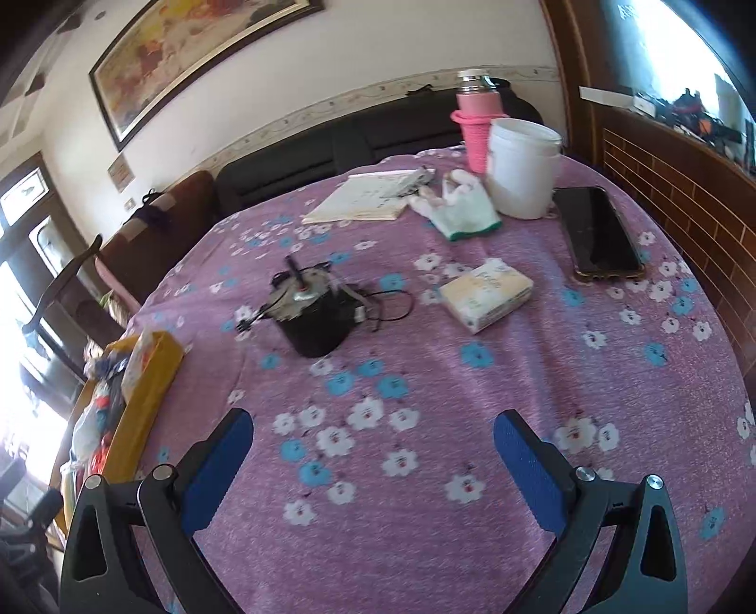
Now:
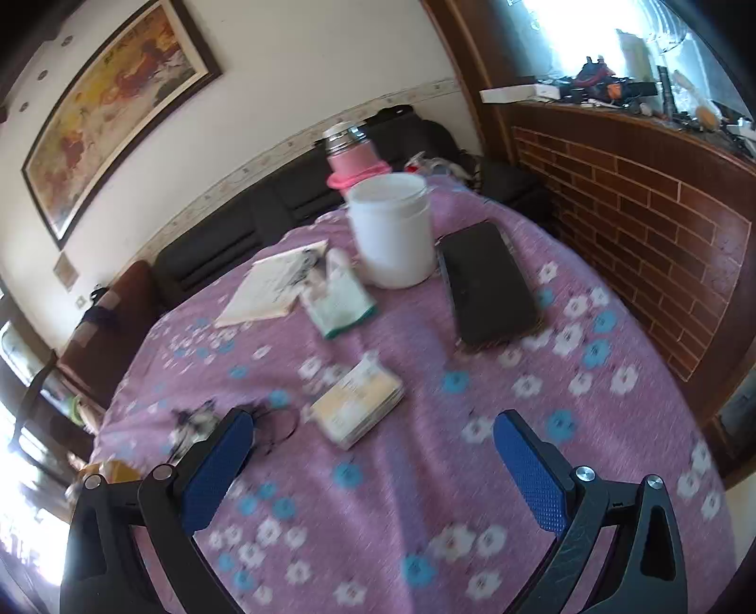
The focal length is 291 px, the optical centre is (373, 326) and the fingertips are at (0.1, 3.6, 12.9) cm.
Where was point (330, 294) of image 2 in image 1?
[454, 205]
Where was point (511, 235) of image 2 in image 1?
[617, 203]
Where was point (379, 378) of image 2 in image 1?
[514, 274]
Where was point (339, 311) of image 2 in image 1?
[463, 219]
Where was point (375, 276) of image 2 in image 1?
[497, 201]
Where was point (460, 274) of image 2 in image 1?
[575, 219]
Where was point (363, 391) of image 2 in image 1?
[498, 282]
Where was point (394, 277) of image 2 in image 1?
[516, 206]
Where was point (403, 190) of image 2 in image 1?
[543, 133]
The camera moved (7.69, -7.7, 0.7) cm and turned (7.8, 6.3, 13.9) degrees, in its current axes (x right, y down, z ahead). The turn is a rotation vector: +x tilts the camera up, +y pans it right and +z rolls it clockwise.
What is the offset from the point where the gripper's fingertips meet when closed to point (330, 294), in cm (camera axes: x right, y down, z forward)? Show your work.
Match in image 1: (454, 205)
Lens distortion: too large to triangulate
Estimated depth ~ 32.6 cm
Right of the camera = (x - centre x) * depth / focal length = (330 - 373) * 32.6 / 291 = -4.8 cm
Down from the camera = (y - centre y) * depth / focal length = (294 - 326) * 32.6 / 291 = -3.6 cm
Offset = (right, down, depth) - fingertips = (-4.8, -3.6, 32.6) - (0.1, 3.6, 12.9) = (-4.9, -7.2, 19.7) cm
Is that point where the fingertips would close? no
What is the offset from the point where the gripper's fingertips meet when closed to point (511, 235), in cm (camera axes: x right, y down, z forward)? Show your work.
Match in image 1: (617, 203)
Lens distortion: too large to triangulate
Estimated depth ~ 27.3 cm
Right of the camera ~ 14.7 cm
Down from the camera ~ -9.6 cm
Offset = (right, down, depth) - fingertips = (14.7, -9.6, 27.3) - (0.1, 3.6, 12.9) = (14.6, -13.2, 14.4) cm
Is that point where the fingertips would close? no
